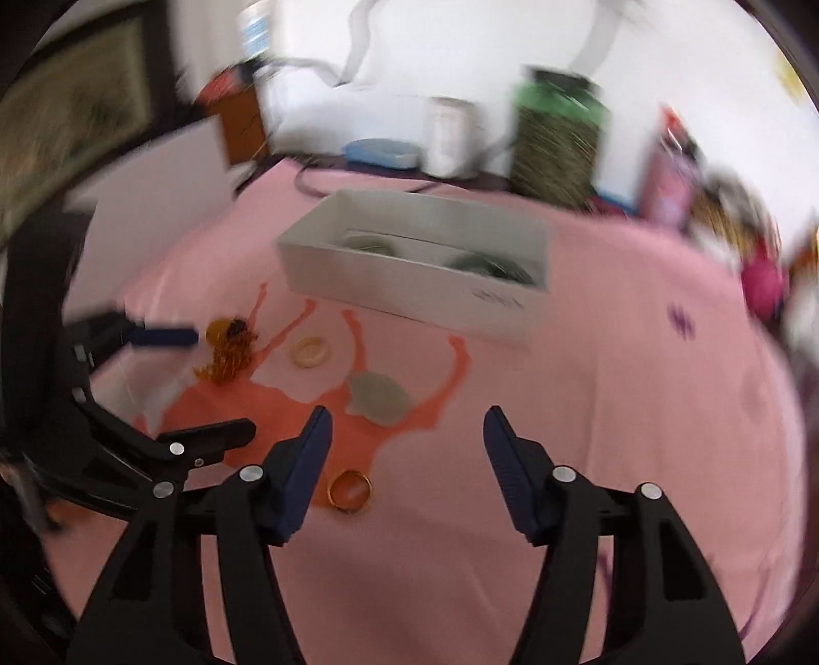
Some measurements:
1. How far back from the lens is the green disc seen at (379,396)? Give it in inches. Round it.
7 in
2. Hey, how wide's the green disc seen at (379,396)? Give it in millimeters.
37 mm
